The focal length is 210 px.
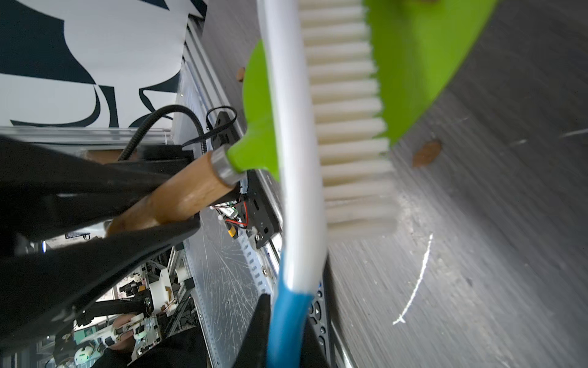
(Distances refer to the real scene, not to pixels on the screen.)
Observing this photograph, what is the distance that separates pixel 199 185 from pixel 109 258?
1.71 inches

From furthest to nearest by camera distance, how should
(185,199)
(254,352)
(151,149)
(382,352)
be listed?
(151,149) > (382,352) > (185,199) > (254,352)

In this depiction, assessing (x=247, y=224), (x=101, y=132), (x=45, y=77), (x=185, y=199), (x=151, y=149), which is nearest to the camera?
(x=185, y=199)

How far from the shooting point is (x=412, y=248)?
0.143 metres

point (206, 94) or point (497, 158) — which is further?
point (206, 94)

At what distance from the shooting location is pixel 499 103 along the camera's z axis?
0.102 meters

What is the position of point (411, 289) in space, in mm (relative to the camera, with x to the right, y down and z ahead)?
(92, 69, 147)

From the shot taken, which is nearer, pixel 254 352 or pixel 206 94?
pixel 254 352

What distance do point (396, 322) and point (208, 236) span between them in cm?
39.0

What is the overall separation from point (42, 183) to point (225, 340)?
0.510 meters

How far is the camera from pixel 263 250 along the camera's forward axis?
28.4cm

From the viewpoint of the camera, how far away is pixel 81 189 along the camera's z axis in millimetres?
91

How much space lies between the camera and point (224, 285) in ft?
1.379

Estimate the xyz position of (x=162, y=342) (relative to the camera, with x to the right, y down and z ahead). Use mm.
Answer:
(-480, 583, 818)

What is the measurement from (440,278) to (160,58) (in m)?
0.538

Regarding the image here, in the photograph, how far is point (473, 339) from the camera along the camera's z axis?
0.407ft

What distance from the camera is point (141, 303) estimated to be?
786 mm

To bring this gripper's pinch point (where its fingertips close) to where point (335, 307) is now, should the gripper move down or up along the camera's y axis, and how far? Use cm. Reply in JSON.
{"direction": "down", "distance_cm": 6.1}

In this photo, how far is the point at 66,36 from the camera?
328 mm

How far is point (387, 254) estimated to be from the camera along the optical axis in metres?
0.157

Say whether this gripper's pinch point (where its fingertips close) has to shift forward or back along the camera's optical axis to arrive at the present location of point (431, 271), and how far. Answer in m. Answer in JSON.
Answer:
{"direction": "forward", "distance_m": 0.041}

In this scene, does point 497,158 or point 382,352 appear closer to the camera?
point 497,158

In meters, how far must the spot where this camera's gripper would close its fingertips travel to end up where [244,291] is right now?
0.287

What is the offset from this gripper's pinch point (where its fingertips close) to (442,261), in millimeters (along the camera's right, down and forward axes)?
(101, -6, 35)

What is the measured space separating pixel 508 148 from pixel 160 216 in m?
0.179

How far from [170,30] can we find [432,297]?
51.9cm

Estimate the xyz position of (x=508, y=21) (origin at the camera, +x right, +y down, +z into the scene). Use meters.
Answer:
(0.105, -0.071, 0.096)
